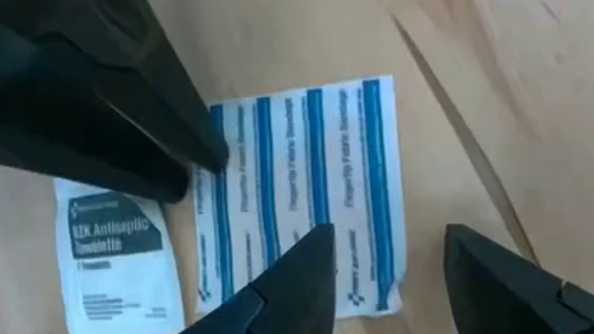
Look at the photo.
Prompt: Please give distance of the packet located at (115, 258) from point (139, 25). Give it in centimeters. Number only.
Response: 7.7

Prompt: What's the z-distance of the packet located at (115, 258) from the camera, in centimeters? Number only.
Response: 15.5

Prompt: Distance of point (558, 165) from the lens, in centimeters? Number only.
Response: 9.4

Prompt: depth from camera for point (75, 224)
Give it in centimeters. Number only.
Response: 16.4

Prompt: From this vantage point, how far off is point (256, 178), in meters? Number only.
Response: 0.131

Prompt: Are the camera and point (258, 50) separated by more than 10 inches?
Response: No.

